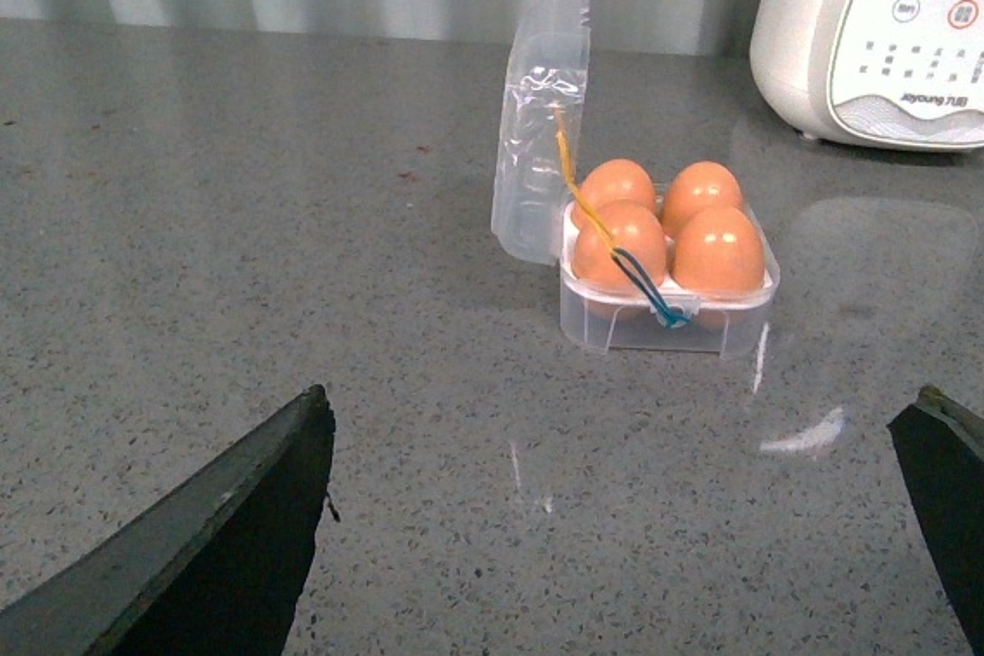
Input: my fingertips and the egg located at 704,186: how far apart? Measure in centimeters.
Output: 25.5cm
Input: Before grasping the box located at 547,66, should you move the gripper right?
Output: no
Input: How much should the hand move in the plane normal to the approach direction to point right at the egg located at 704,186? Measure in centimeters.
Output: right 6.7cm, down 6.6cm
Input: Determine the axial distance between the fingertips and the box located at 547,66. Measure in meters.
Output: 0.191m
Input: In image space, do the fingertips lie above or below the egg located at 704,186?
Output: below
